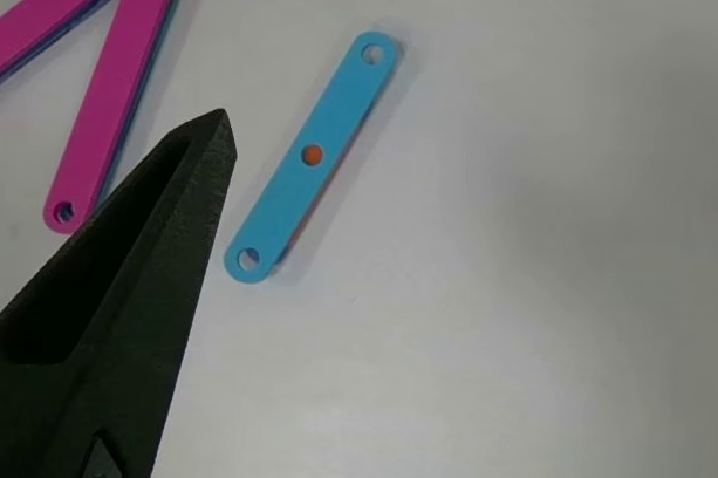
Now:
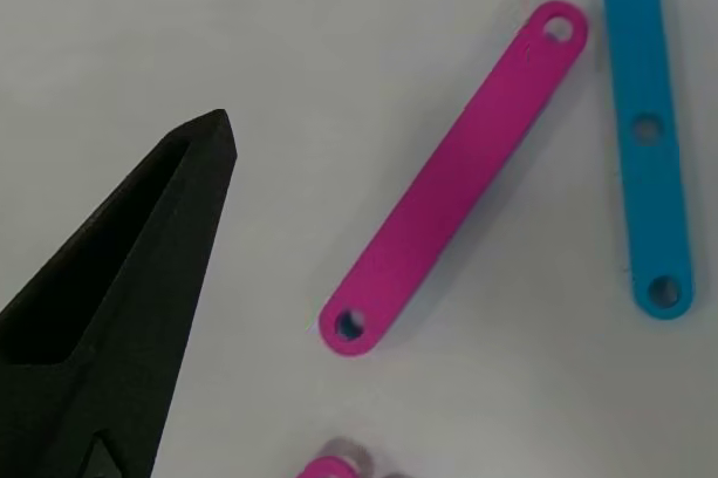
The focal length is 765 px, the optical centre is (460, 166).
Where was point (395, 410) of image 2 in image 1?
out of view
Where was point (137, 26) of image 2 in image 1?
out of view
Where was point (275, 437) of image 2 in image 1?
out of view
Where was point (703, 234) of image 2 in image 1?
out of view
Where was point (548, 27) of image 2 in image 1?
out of view
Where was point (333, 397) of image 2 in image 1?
out of view
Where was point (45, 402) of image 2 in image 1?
on the gripper
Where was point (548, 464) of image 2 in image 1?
out of view
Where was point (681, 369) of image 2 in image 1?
out of view
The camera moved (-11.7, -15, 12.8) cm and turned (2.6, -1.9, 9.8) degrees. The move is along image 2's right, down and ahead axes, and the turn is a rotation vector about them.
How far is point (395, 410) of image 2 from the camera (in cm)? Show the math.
In image 1: out of view, so can't triangulate
Depth ≈ 23.6 cm
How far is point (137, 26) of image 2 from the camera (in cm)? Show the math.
In image 1: out of view, so can't triangulate
Depth ≈ 27.5 cm
